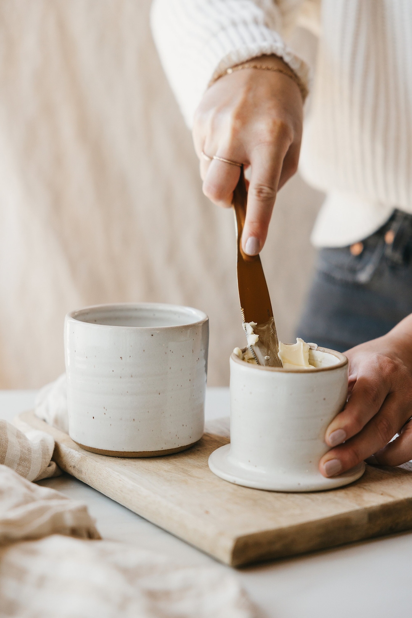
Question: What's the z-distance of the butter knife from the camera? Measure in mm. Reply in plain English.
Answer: The z-distance from the camera to the butter knife is 628 millimeters.

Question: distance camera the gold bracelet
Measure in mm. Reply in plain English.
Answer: From where the picture was taken, the gold bracelet is about 725 millimeters away.

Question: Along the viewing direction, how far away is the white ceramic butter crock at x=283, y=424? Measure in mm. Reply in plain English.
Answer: The white ceramic butter crock at x=283, y=424 sits 578 millimeters from the camera.

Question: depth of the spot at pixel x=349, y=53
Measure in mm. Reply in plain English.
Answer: From the lens, the spot at pixel x=349, y=53 is about 877 millimeters away.

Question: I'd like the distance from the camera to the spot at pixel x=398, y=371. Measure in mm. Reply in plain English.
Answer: The distance between the camera and the spot at pixel x=398, y=371 comes out to 624 millimeters.

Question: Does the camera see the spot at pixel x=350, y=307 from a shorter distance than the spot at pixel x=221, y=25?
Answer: No

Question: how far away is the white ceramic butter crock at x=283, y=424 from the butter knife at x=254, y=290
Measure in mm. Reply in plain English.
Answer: The straight-line distance between the butter knife at x=254, y=290 and the white ceramic butter crock at x=283, y=424 is 98 millimeters.

